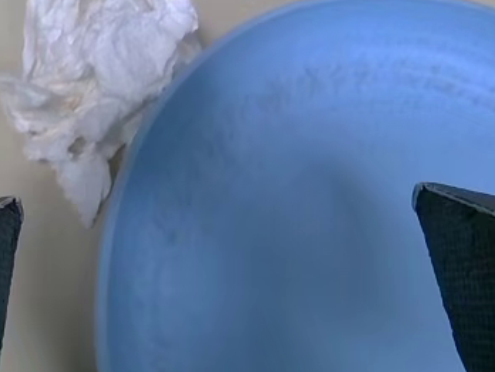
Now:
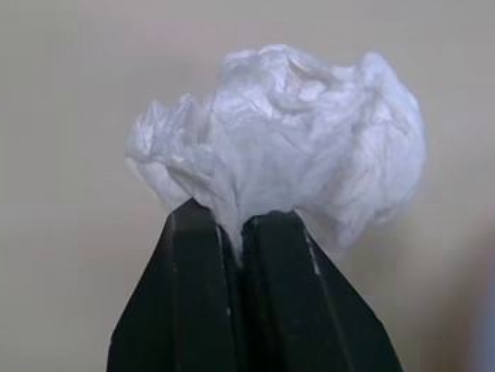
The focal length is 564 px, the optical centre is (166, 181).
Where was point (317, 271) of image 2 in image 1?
on the gripper
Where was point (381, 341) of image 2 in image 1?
on the gripper
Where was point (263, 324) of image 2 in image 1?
on the gripper
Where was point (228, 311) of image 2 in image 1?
on the gripper
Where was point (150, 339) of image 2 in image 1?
on the gripper
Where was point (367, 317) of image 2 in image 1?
on the gripper
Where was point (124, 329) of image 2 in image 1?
on the gripper
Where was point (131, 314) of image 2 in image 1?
on the gripper
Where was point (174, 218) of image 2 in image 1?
on the gripper
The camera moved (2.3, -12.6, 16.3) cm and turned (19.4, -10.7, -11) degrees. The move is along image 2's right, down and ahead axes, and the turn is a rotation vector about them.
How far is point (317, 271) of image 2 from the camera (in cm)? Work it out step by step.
Same point in image 1: it moves with the camera, so can't triangulate
Depth ≈ 7.0 cm
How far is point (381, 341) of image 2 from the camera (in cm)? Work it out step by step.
Same point in image 1: it moves with the camera, so can't triangulate
Depth ≈ 6.4 cm
